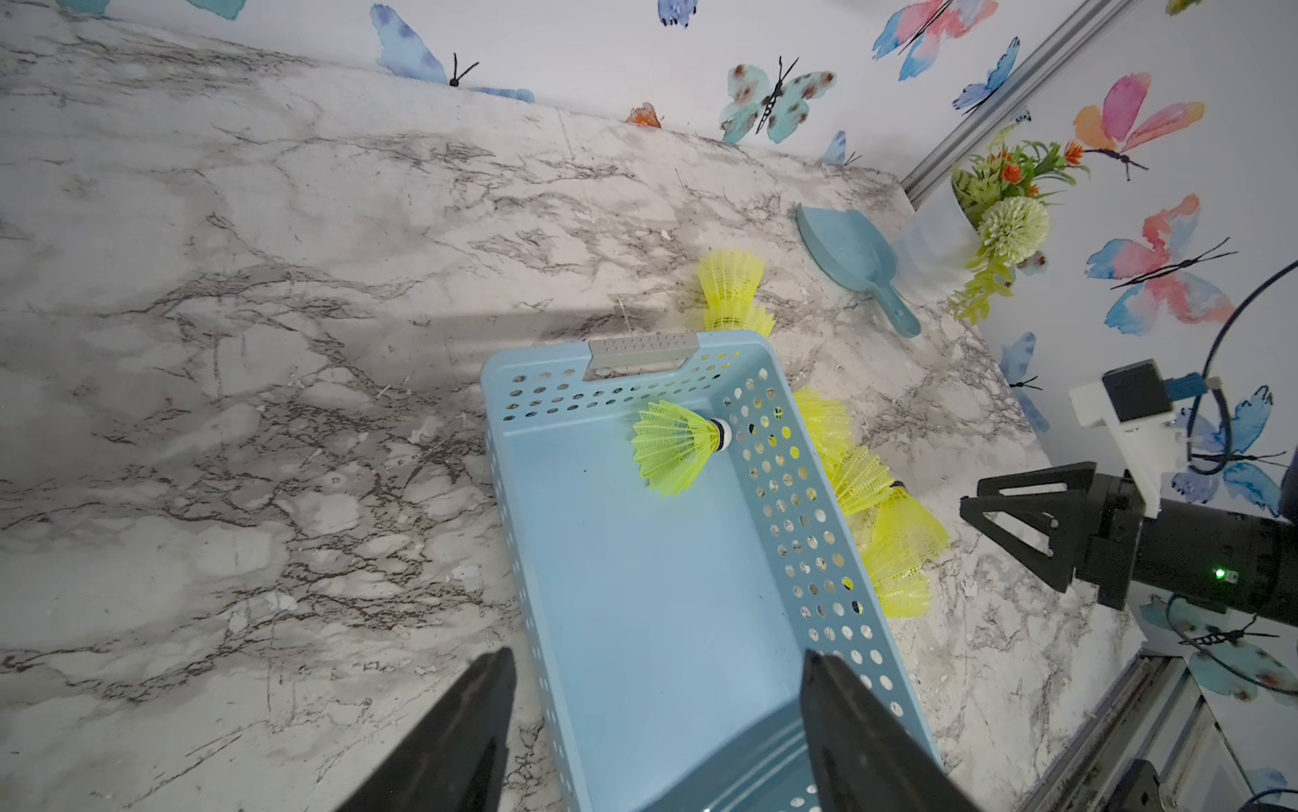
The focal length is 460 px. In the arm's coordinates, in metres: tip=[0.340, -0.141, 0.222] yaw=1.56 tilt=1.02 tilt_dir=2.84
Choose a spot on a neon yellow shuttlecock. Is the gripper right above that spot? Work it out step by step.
Neon yellow shuttlecock: pixel (678, 438)
Where the gripper would land: (502, 673)
Error right in the picture: about 0.095 m
Error up in the picture: about 0.138 m
Picture right, in the arm's axes = (cos(yaw), sin(yaw)) = (cos(1.56), sin(1.56)) = (0.011, 1.000)
Picture up, in the arm's axes = (-sin(yaw), cos(yaw)) = (-1.000, 0.011)
Move = error right * picture right + error up * picture up = 0.095 * (0.011, 1.000) + 0.138 * (-1.000, 0.011) = (-0.137, 0.097) m
Target = tip + move = (0.340, -0.141) + (-0.137, 0.097) = (0.203, -0.044) m
Length of the move = sqrt((-0.137)^2 + 0.097^2) = 0.168 m
Lined up (within 0.02 m)? 0.168 >= 0.02, so no
